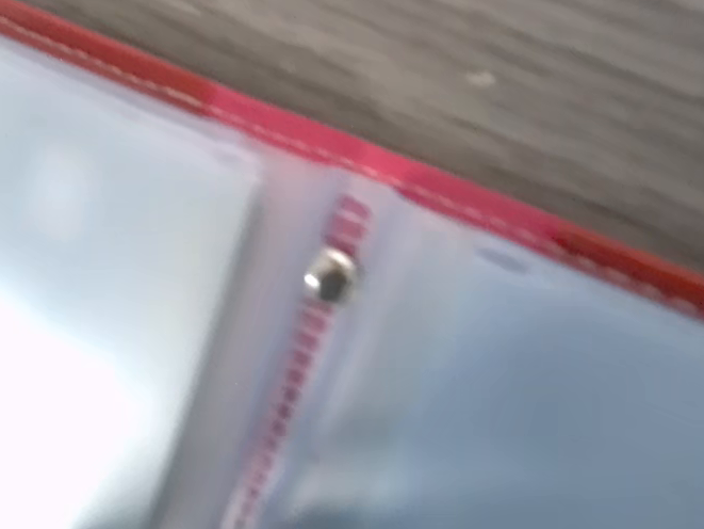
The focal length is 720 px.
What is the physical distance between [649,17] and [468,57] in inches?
0.67

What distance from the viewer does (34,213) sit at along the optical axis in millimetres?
95

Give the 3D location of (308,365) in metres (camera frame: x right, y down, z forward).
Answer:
(-0.006, 0.012, 0.096)

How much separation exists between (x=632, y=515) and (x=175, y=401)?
52 millimetres

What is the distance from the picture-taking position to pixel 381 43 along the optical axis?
0.087m

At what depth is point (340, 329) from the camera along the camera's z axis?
0.308 feet

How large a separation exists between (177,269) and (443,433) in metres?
0.036

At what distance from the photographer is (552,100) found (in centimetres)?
8.5

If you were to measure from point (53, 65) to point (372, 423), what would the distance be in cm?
6.1

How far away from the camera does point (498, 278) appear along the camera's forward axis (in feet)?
0.287

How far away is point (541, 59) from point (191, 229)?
0.044 meters

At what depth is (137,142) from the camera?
0.089m

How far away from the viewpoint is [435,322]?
0.295 ft

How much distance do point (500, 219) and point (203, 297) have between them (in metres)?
0.036

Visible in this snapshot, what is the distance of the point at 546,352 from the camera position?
0.088 meters

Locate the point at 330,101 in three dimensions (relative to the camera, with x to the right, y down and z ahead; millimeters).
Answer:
(-3, -19, 90)

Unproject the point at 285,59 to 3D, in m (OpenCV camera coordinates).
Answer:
(-0.009, -0.024, 0.090)

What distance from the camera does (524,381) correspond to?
8.9cm
